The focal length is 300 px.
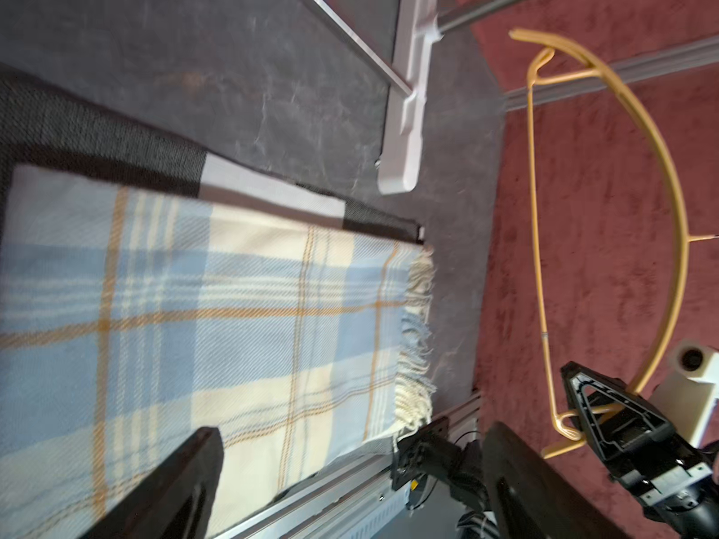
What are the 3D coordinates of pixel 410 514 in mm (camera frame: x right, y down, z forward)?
(91, 420, 559)

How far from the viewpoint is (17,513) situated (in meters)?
0.160

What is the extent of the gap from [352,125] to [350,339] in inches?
9.50

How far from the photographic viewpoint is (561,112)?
75.7cm

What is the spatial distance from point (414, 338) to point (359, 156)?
0.262 m

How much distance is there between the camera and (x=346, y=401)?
366 mm

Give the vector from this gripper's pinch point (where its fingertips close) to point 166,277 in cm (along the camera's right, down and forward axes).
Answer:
(-12.8, -4.5, 10.6)

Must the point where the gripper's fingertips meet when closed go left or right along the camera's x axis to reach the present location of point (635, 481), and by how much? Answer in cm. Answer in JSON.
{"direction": "right", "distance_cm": 24.9}

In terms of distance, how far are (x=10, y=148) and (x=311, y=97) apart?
236mm

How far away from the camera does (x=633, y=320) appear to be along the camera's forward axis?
25.25 inches

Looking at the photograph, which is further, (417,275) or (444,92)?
(444,92)

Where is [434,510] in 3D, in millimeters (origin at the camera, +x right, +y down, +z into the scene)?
(158, 476, 648)

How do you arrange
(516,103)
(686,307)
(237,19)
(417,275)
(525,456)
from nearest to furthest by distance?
(525,456), (237,19), (417,275), (686,307), (516,103)

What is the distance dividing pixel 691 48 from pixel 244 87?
85.7cm

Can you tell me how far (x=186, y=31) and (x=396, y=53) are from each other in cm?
27.7

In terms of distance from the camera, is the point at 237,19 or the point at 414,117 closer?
the point at 237,19

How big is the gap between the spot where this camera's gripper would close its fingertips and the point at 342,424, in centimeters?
29.7

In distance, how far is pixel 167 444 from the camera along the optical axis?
0.707 ft

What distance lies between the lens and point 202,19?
230 millimetres

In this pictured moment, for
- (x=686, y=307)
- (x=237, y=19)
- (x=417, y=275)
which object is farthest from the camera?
(x=686, y=307)

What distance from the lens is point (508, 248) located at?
80.7 centimetres

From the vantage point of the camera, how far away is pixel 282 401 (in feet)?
0.950

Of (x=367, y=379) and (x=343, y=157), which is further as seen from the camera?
(x=367, y=379)

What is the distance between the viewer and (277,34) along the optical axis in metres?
0.280

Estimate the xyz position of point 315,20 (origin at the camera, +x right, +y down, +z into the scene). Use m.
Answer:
(-0.046, -0.241, 0.310)

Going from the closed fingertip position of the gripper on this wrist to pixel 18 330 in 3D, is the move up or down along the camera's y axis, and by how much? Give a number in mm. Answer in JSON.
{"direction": "up", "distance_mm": 20}

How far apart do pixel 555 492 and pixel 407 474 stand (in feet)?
1.745
